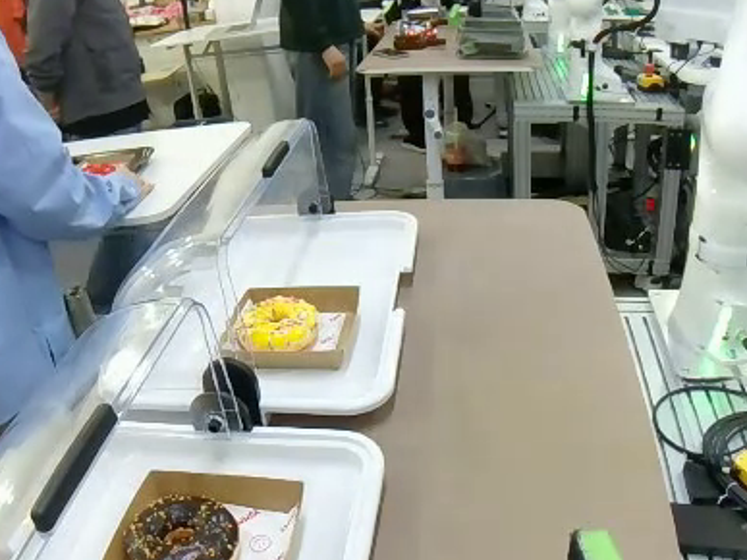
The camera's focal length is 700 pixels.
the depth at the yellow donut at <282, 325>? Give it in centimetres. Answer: 76.7 centimetres
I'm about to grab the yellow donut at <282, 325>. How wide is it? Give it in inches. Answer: 3.6 inches
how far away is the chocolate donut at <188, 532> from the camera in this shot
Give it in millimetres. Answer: 542 millimetres
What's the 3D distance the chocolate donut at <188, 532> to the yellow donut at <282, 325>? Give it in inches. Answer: 11.5 inches
